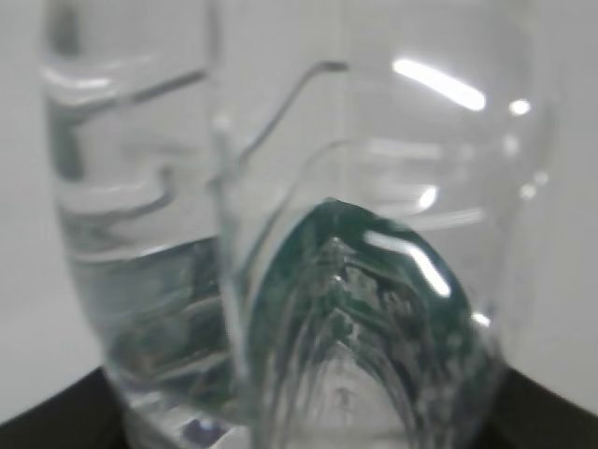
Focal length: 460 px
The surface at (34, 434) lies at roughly 6.1 cm from the camera.
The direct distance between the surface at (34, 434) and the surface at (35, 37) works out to 28.9 cm.
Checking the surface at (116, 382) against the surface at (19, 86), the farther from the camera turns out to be the surface at (19, 86).
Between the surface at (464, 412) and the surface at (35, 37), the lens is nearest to the surface at (464, 412).
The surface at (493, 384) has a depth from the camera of 7.6 cm.
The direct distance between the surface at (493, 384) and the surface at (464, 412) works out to 0.8 cm.
